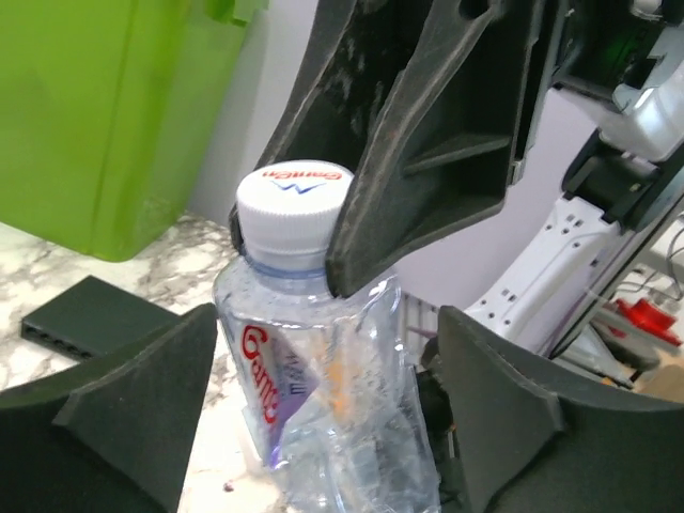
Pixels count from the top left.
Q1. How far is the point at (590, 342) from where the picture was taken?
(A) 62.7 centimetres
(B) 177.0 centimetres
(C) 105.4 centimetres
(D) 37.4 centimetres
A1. (C) 105.4 centimetres

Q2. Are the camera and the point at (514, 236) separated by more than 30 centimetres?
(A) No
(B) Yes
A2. (B) Yes

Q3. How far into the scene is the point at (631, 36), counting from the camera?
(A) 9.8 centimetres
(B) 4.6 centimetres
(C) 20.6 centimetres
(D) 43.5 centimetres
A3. (C) 20.6 centimetres

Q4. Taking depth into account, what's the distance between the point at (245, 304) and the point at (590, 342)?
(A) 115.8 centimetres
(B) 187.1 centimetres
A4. (A) 115.8 centimetres

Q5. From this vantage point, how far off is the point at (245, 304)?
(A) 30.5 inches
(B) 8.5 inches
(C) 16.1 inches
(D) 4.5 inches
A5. (D) 4.5 inches

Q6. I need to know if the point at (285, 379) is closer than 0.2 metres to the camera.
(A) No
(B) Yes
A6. (B) Yes

